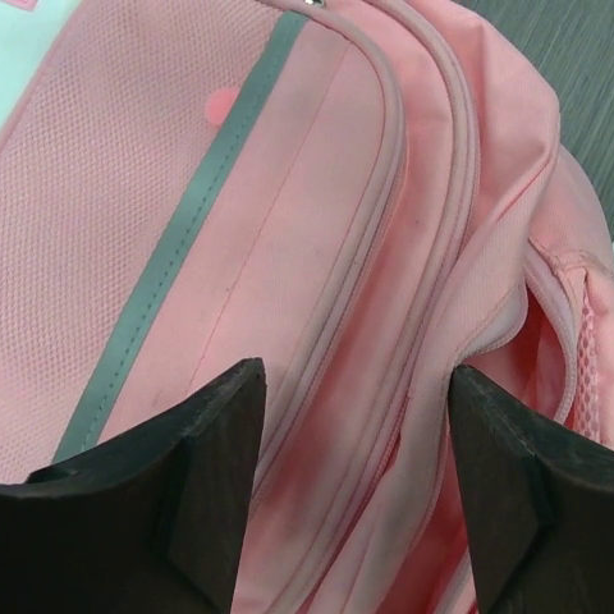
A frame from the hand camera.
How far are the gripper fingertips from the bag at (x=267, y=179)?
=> about 7.2 cm
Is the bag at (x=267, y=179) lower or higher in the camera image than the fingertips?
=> higher
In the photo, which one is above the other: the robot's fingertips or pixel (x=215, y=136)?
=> pixel (x=215, y=136)
